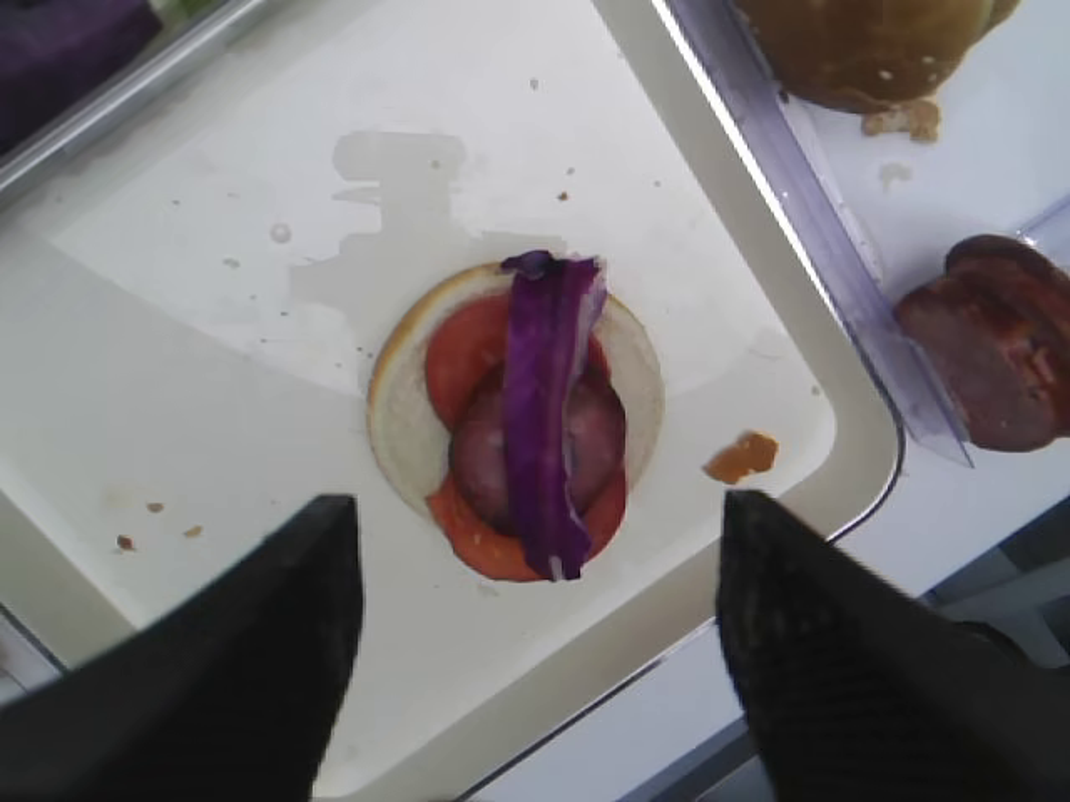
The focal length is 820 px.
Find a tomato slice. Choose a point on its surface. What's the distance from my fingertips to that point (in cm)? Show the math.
Where the fingertips would meet: at (543, 551), depth ~ 12.1 cm
Tomato slice: at (465, 350), depth ~ 23.8 cm
Forward = object depth - fingertip depth = 23.8 - 12.1 = 11.7 cm
Right of the fingertips ~ -2.2 cm
Down from the fingertips ~ -3.2 cm
Distance = sqrt(forward**2 + right**2 + down**2) = sqrt(11.7**2 + (-2.2)**2 + (-3.2)**2) = 12.3 cm
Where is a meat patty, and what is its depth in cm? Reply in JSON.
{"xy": [596, 425], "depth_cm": 23.0}
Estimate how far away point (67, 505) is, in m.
0.26
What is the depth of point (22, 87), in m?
0.20
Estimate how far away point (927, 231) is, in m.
0.28
